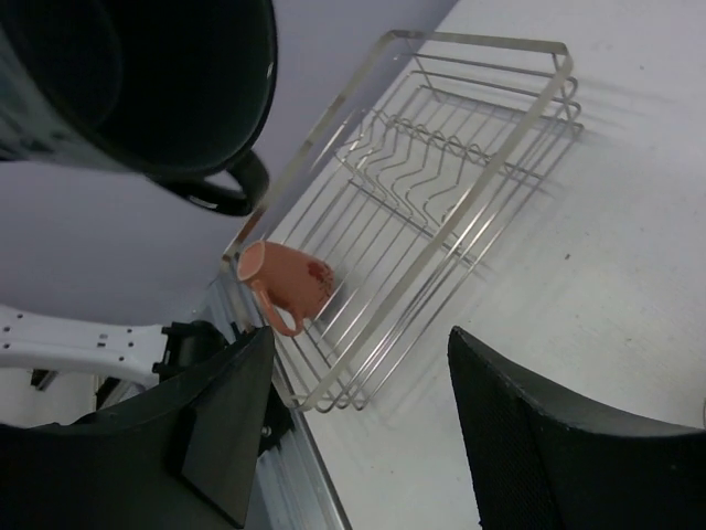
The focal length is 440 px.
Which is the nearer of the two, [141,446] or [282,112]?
[141,446]

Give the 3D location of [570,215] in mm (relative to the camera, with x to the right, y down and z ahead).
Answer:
(201, -54, 415)

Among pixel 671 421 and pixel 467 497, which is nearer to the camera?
pixel 671 421

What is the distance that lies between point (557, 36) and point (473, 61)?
0.386 ft

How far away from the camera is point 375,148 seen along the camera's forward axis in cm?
67.6

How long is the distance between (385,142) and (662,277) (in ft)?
1.415

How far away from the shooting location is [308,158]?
76.1 cm

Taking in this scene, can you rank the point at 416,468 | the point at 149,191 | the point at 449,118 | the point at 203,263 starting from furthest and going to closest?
the point at 203,263 → the point at 149,191 → the point at 449,118 → the point at 416,468

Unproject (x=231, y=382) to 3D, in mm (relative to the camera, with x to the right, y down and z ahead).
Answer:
(-31, 26, 102)

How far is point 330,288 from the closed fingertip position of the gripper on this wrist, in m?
0.406

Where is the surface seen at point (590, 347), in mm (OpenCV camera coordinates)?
(188, 62, 354)

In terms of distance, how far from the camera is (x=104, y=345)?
476 mm

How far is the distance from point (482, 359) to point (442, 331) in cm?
35.1

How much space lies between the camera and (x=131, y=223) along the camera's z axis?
69.6cm

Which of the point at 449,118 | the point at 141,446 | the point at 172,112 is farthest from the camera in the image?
the point at 449,118

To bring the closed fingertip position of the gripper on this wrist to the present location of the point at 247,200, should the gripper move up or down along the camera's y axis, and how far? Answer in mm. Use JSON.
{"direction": "up", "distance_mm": 47}

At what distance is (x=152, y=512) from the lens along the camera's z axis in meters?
0.067

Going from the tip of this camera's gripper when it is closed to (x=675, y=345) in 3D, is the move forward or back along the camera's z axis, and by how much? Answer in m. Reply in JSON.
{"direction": "forward", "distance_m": 0.167}

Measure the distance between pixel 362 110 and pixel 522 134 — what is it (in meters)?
0.446

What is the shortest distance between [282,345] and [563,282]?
0.381 meters

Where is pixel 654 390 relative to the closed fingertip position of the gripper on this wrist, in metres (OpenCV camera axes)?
(0.216, 0.069, 0.164)

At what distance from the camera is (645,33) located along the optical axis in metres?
0.444

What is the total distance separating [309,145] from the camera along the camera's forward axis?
60.4 centimetres

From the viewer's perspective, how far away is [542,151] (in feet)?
1.533

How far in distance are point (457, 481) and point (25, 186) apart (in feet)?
2.216

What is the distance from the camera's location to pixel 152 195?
27.12 inches

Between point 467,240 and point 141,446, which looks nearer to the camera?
point 141,446
